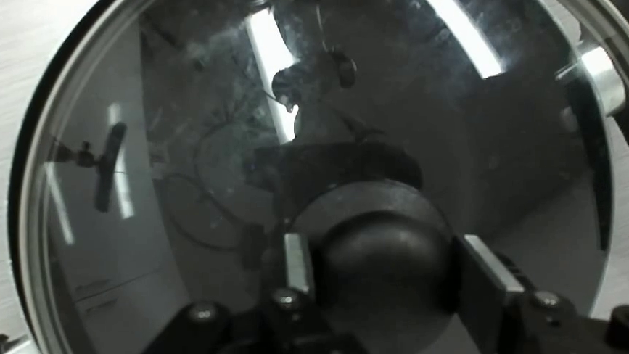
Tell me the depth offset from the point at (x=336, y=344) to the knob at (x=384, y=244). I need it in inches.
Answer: 2.3 in
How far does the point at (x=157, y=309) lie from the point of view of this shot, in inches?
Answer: 8.2 in
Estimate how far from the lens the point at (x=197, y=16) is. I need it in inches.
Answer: 7.8 in
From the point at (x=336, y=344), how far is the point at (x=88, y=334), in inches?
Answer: 5.8 in
